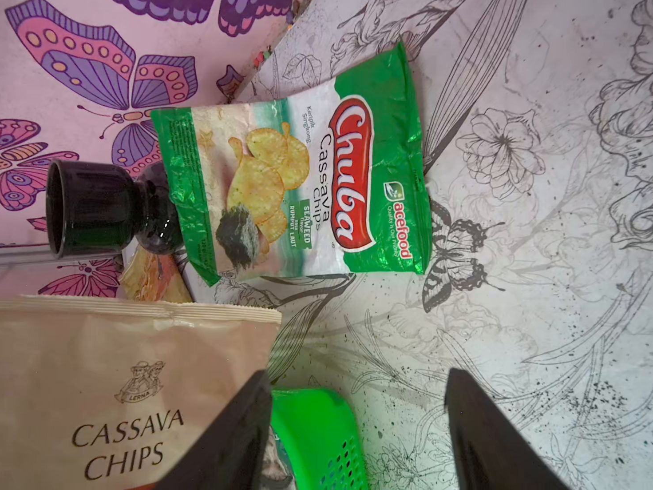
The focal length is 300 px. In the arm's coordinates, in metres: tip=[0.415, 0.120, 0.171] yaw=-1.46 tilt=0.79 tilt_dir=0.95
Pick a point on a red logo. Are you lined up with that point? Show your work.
Red logo: at (351, 124)
Going straight down, the gripper lands at: (492, 299)
Error right in the image ≈ -0.121 m
Error up in the image ≈ 0.141 m
Image right, in the arm's axes = (cos(yaw), sin(yaw)) = (cos(-1.46), sin(-1.46)) = (0.111, -0.994)
Image up, in the arm's axes = (-sin(yaw), cos(yaw)) = (0.994, 0.111)
Move = error right × image right + error up × image up = -0.121 × (0.111, -0.994) + 0.141 × (0.994, 0.111) = (0.127, 0.136) m
New position = tip + move = (0.415, 0.120) + (0.127, 0.136) = (0.542, 0.256) m
Distance to move = √(0.127² + 0.136²) = 0.186 m
Lined up (within 0.02 m)? 0.186 ≥ 0.02, so no
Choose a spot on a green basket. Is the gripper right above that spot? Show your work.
Green basket: at (313, 420)
Going straight down, the gripper lands at: (492, 299)
Error right in the image ≈ -0.128 m
Error up in the image ≈ -0.101 m
Image right, in the arm's axes = (cos(yaw), sin(yaw)) = (cos(-1.46), sin(-1.46)) = (0.111, -0.994)
Image up, in the arm's axes = (-sin(yaw), cos(yaw)) = (0.994, 0.111)
Move = error right × image right + error up × image up = -0.128 × (0.111, -0.994) + (-0.101) × (0.994, 0.111) = (-0.115, 0.116) m
New position = tip + move = (0.415, 0.120) + (-0.115, 0.116) = (0.300, 0.236) m
Distance to move = √((-0.115)² + 0.116²) = 0.163 m
Lined up (within 0.02 m)? 0.163 ≥ 0.02, so no
